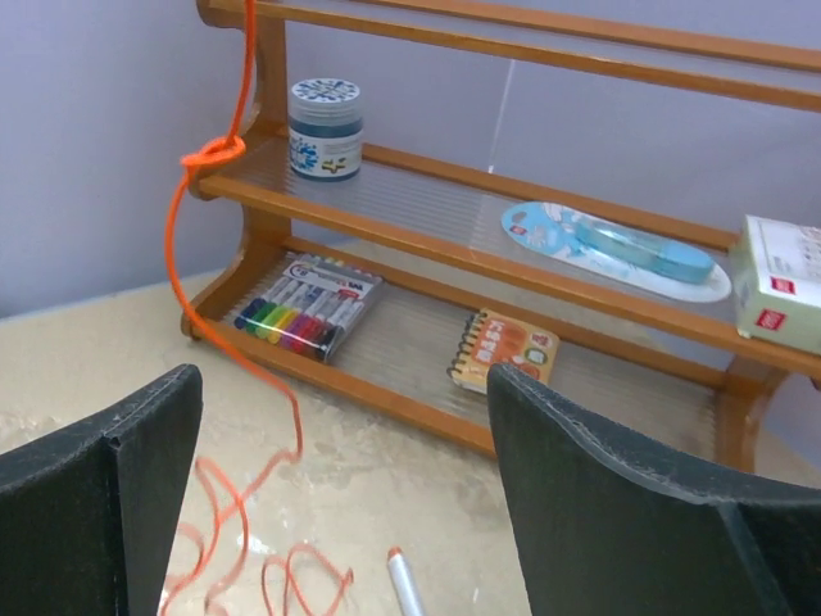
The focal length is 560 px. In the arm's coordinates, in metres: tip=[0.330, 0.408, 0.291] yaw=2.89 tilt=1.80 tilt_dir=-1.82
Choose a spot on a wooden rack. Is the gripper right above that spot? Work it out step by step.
Wooden rack: pixel (280, 199)
Going straight down, the gripper lands: below the image
Offset right in the image ≈ -0.051 m
Offset up in the image ≈ 0.307 m
Image right, in the arm's axes = (cos(yaw), sin(yaw)) = (cos(2.89), sin(2.89)) = (-0.969, 0.249)
Image up, in the arm's axes = (-sin(yaw), cos(yaw)) = (-0.249, -0.969)
Move = offset right × image right + offset up × image up = -0.051 × (-0.969, 0.249) + 0.307 × (-0.249, -0.969) = (-0.027, -0.310) m
Target = tip + move = (0.330, 0.408) + (-0.027, -0.310) = (0.303, 0.098) m
Length of the move = √((-0.027)² + (-0.310)²) = 0.311 m
Lined up (within 0.02 m)? 0.311 ≥ 0.02, so no
